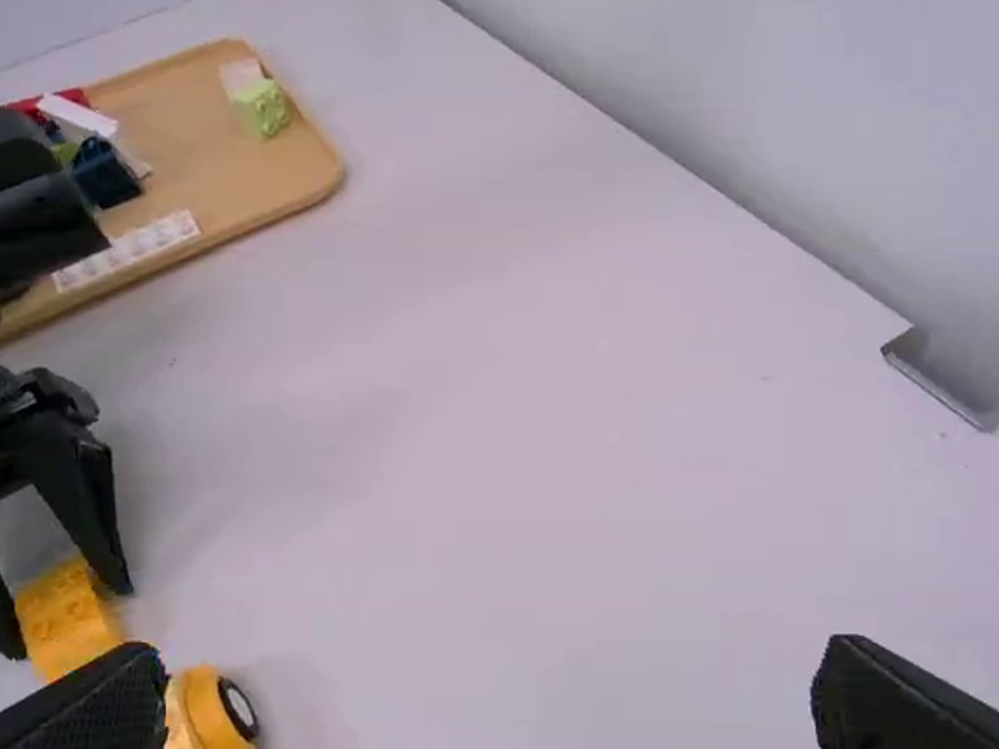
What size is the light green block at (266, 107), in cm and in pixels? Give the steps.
Physical size ~ 3.7 cm
Endpoints: (241, 118), (286, 99)
Apparent size = sqrt((286 - 241)**2 + (118 - 99)**2) = 49 px
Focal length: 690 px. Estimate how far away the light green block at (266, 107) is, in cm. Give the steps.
Depth = focal length * physical size / apparent size = 690 * 3.7 / 49 = 52.1 cm
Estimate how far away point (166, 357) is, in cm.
40.6
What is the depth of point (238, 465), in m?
0.356
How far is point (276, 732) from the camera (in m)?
0.279
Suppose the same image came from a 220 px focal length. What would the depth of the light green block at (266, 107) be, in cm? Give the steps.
Depth = focal length * physical size / apparent size = 220 * 3.7 / 49 = 16.6 cm
